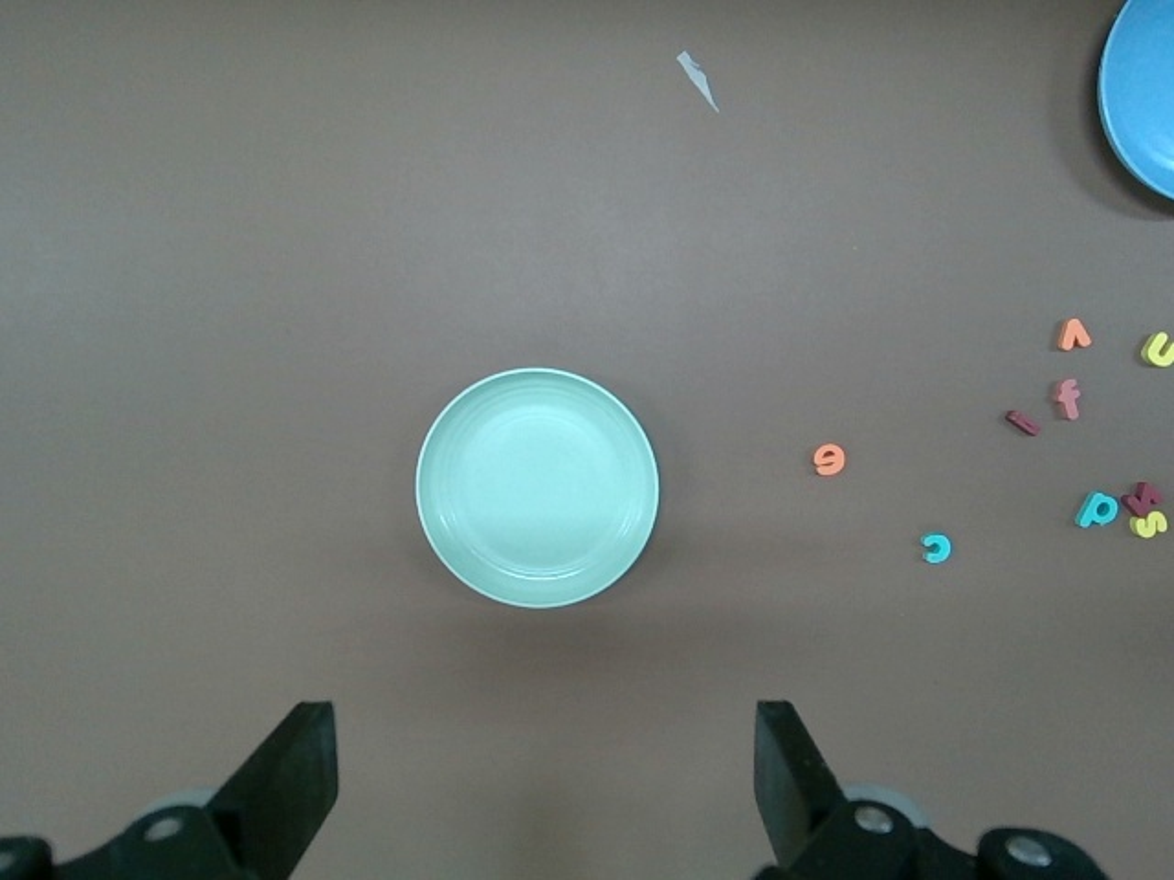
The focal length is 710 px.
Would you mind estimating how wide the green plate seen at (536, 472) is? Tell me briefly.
Edge to edge, the green plate seen at (536, 472) spans 0.195m.

